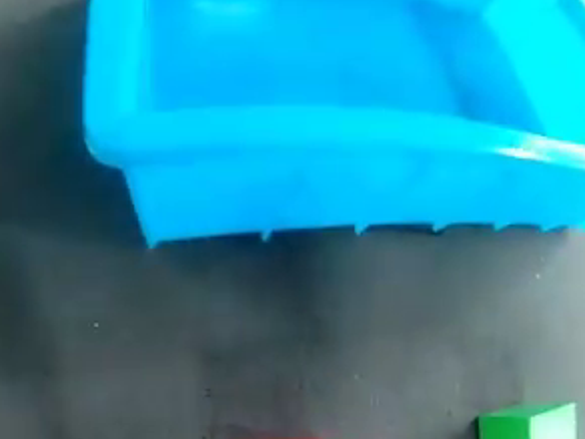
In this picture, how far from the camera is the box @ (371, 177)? around 10.8 cm
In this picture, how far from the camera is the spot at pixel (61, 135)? around 14.5 cm
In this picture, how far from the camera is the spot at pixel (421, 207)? around 13.6 cm
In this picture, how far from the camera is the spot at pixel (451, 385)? around 14.0 cm
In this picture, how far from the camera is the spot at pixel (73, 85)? around 15.6 cm
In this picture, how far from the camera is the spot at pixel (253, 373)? around 12.6 cm
